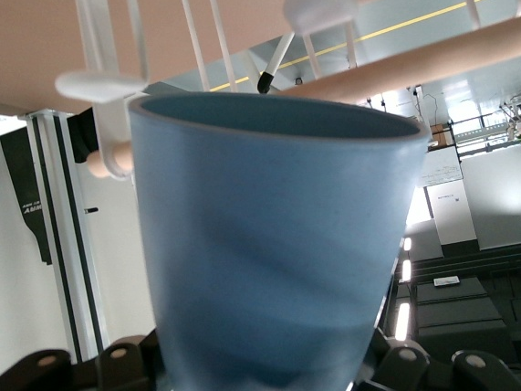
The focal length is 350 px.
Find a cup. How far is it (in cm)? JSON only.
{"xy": [275, 199], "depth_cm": 7.3}
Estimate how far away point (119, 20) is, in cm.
34.5
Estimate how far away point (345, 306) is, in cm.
9.0
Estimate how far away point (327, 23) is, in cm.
10.7
